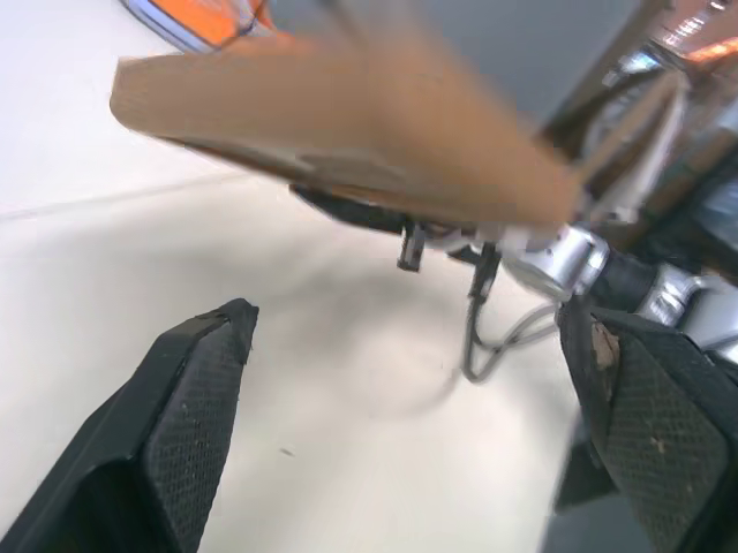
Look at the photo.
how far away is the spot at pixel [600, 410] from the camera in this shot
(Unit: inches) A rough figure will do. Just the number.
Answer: 3
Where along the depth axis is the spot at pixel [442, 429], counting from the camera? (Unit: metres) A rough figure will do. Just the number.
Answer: 0.33
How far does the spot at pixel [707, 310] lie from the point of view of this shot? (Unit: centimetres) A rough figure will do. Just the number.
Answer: 33
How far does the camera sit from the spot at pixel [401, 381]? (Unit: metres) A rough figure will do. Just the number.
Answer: 0.35
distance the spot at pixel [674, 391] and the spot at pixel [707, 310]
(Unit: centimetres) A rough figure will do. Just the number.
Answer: 34
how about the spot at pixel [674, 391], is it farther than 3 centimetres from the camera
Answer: yes
